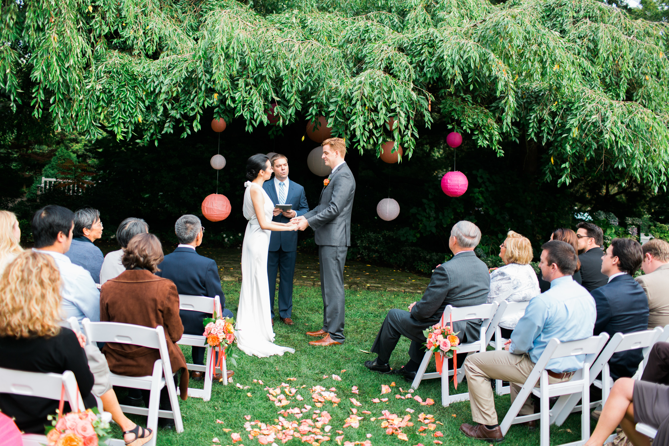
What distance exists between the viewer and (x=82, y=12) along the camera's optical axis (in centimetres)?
658

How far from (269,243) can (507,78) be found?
407cm

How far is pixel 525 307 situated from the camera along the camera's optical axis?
4055mm

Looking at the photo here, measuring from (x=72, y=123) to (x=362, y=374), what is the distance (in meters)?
4.97

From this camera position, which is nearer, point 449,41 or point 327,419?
point 327,419

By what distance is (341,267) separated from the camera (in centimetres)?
504

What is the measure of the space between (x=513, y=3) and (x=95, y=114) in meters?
6.68

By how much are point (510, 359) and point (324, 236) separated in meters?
2.34

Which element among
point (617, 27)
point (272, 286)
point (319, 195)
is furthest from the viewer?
point (319, 195)

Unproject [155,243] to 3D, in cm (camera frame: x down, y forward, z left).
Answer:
(13, 303, 112)

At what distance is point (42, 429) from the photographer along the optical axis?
2.23 metres

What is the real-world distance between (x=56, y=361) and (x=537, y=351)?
2.75 metres

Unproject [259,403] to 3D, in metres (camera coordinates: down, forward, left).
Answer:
(1.35, 3.60, 0.56)

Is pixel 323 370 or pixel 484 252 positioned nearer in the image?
pixel 323 370

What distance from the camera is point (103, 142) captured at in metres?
12.9

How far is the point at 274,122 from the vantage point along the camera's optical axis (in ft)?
24.1

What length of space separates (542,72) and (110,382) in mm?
6904

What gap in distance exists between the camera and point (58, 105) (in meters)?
6.09

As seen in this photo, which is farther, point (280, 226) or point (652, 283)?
point (280, 226)

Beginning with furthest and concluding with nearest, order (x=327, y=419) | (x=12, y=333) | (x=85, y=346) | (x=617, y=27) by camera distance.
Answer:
(x=617, y=27), (x=327, y=419), (x=85, y=346), (x=12, y=333)

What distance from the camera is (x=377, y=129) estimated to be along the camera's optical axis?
21.7ft

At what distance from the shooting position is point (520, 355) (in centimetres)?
324

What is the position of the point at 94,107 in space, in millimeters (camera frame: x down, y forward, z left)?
(-1524, 6367, 3170)
